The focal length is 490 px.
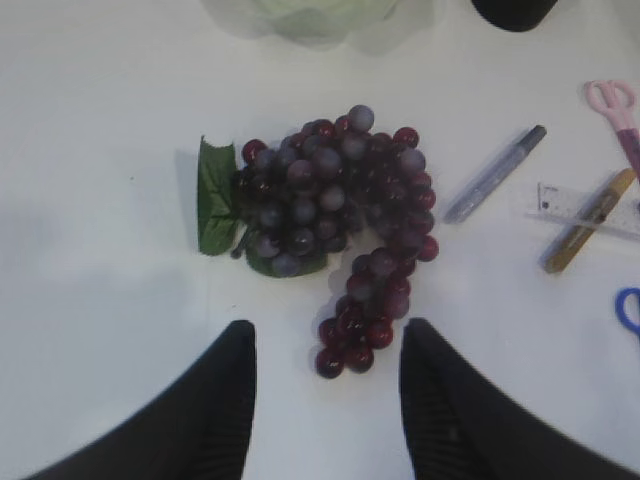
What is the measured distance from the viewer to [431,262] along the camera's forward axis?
36.2 cm

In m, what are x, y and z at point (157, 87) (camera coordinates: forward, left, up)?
(0.368, 0.121, 0.102)

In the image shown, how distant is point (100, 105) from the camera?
1.158ft

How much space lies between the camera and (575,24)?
0.497m

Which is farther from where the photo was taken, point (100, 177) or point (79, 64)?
point (79, 64)

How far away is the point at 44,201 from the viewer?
1.047ft

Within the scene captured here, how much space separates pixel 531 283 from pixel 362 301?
14.6 centimetres

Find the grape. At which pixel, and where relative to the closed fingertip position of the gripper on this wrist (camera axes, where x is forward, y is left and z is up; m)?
[340,220], offset (0.206, -0.011, 0.034)

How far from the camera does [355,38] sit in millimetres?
429

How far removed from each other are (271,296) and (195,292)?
0.161ft

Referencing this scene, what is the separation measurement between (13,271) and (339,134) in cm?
21.9

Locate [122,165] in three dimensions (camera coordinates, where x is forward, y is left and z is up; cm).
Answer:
(34.0, 13.6, 4.0)

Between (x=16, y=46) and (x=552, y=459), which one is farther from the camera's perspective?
(x=16, y=46)

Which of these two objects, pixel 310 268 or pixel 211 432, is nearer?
pixel 211 432

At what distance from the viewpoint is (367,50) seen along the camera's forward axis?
1.399ft

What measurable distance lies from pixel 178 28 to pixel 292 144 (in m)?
0.157

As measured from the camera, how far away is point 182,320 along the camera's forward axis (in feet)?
1.015

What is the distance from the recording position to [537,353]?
354 millimetres
